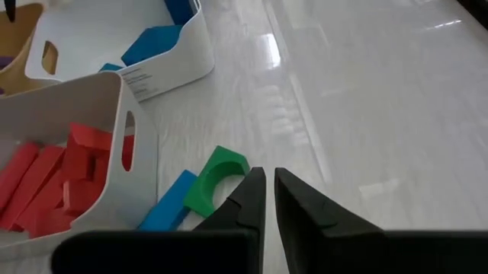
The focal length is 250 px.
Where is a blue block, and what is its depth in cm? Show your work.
Pixel: (166, 215)
Endpoints: (162, 198), (184, 217)
Size in the image = √((184 - 162)² + (217 - 198)²) = 29 px
True size ≈ 2.7 cm
Depth = focal length × true size / size in the image = 250 × 2.7 / 29 = 23.3 cm
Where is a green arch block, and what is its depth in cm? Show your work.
Pixel: (227, 164)
Endpoints: (199, 213), (236, 153)
Size in the image = √((236 - 199)² + (213 - 153)²) = 70 px
True size ≈ 5.9 cm
Depth = focal length × true size / size in the image = 250 × 5.9 / 70 = 21.1 cm
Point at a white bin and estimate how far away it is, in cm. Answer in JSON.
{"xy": [92, 101], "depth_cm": 25.8}
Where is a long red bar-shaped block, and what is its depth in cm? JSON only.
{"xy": [46, 164], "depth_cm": 27.2}
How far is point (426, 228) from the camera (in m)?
0.193
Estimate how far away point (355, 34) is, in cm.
30.9
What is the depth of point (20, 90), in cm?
27.4
